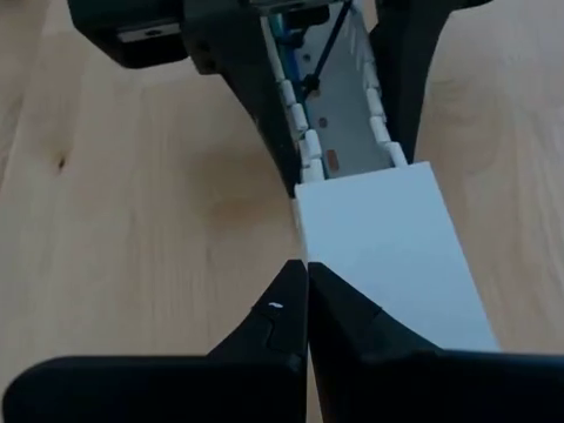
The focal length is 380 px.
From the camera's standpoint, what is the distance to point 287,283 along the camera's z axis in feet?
0.287

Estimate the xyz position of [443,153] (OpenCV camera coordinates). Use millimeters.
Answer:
(81, -29, 198)

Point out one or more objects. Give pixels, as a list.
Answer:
- lid (390,254)

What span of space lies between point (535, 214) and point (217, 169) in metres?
0.155

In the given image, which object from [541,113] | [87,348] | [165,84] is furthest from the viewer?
[165,84]

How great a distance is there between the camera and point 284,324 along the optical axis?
2.68 inches

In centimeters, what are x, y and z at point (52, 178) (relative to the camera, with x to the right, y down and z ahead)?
(-13.5, -2.0, 21.8)

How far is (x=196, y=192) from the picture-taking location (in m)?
0.203

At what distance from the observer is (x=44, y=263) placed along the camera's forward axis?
19.6 cm

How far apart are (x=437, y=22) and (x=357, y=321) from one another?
0.135 metres

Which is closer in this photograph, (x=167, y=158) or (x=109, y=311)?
(x=109, y=311)

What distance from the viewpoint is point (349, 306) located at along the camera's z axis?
76mm

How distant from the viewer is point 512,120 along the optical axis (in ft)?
0.661

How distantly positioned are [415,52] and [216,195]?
0.113m

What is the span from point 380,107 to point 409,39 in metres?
0.028

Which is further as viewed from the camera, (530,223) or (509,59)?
(509,59)

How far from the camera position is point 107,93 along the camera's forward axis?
0.241 meters

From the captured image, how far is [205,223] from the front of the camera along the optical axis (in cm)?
19.5
